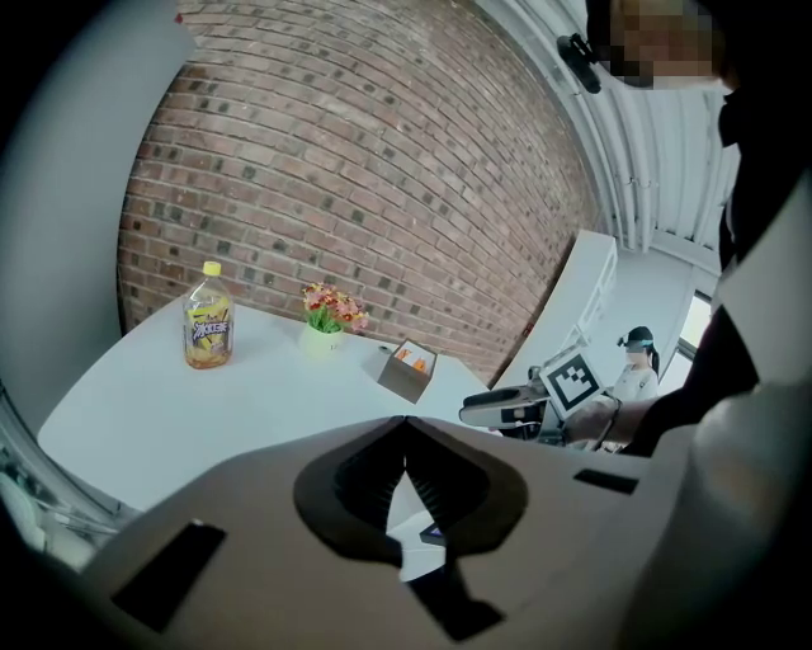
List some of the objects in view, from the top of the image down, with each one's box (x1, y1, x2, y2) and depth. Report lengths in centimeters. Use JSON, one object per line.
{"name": "potted flower plant", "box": [299, 283, 368, 358], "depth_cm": 46.6}
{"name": "small cardboard box", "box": [378, 339, 436, 404], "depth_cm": 50.1}

